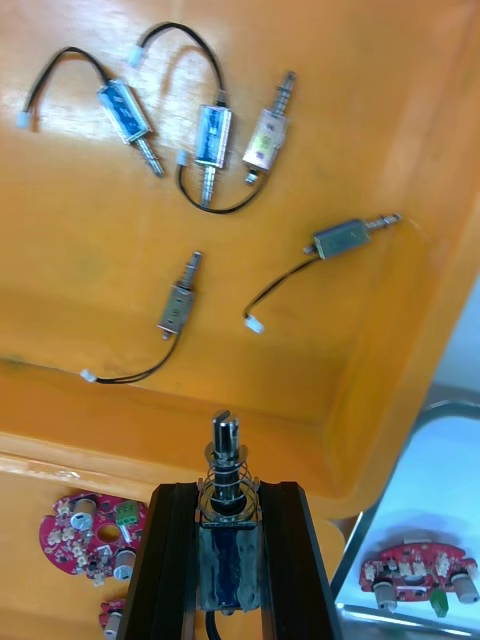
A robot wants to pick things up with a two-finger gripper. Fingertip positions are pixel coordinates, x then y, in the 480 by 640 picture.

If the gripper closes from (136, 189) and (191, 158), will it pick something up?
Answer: No

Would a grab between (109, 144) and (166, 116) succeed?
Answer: Yes

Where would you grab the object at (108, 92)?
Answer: [[112, 150], [167, 115]]

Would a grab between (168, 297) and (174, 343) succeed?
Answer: No

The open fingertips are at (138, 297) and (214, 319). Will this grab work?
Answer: Yes

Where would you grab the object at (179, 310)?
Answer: [[154, 286], [208, 307]]

